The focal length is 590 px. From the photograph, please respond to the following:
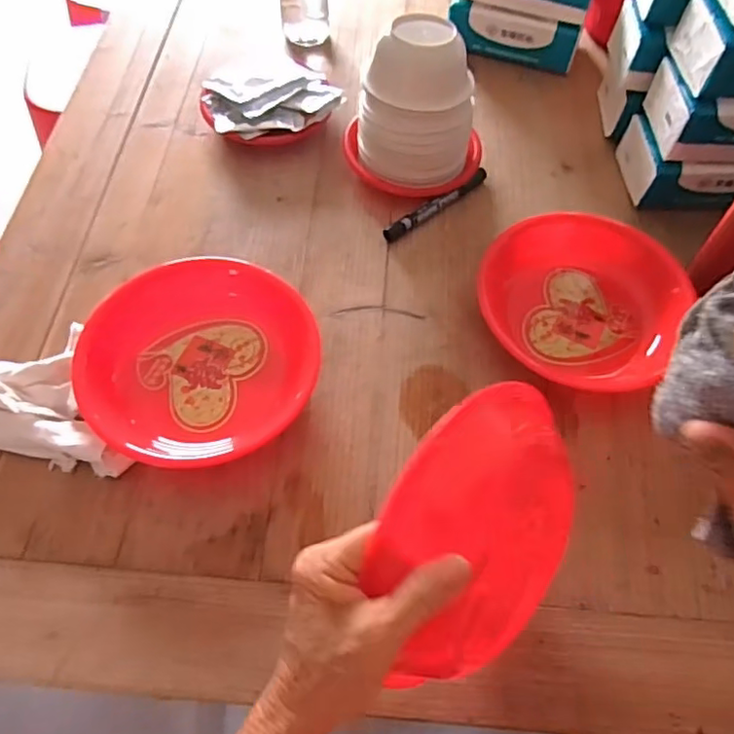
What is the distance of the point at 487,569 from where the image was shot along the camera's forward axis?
30.8cm

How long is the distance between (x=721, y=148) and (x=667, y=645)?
448 millimetres

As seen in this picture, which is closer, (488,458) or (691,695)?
(488,458)

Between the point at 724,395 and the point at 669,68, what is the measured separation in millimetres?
525

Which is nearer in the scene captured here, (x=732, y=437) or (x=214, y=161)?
(x=732, y=437)

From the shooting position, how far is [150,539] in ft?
1.470

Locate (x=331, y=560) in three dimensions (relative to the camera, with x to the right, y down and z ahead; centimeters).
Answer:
(-1.7, 9.4, 28.3)

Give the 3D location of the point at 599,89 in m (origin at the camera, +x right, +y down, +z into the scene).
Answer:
(0.276, -0.328, 0.719)

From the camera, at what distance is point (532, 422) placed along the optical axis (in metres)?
0.341

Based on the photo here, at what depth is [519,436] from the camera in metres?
0.329

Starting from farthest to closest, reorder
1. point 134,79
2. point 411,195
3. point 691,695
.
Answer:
point 134,79 > point 411,195 > point 691,695

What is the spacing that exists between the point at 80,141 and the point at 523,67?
0.525m

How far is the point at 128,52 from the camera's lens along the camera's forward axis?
747 millimetres

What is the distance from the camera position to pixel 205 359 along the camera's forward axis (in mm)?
516

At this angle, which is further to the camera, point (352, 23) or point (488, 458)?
point (352, 23)

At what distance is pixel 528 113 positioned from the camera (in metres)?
0.706

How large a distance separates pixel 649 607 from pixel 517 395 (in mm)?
221

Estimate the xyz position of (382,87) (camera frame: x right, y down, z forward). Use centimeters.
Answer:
(1.4, -26.2, 57.2)

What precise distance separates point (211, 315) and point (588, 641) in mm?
387

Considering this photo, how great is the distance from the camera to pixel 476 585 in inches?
12.02

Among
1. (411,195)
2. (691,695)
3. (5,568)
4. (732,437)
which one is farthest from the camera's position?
(411,195)

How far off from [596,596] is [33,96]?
1.221m

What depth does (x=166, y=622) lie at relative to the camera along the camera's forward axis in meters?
0.419
